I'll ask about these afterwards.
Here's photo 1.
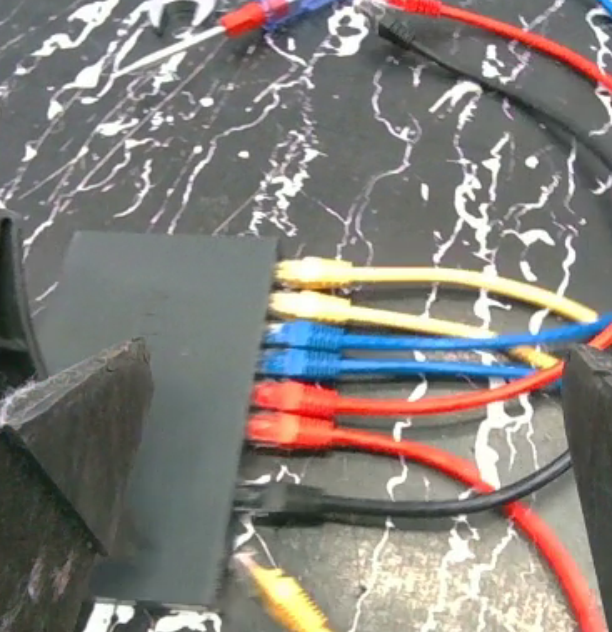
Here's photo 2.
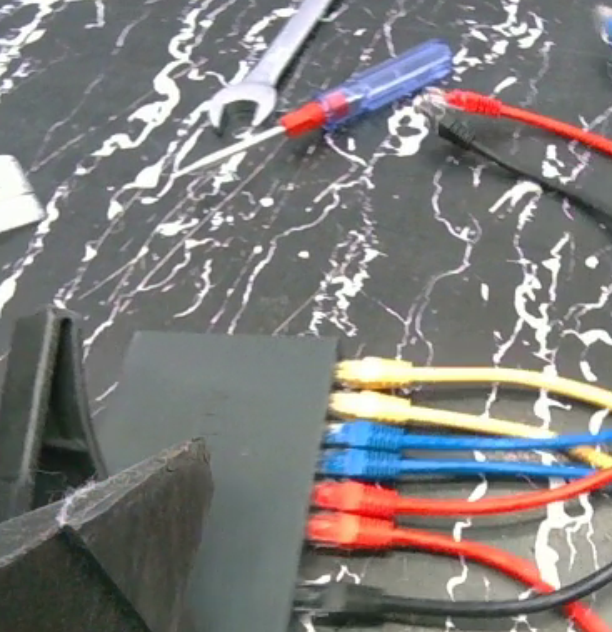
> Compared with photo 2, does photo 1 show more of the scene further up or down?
down
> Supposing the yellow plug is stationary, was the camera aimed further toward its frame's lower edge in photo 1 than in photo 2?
yes
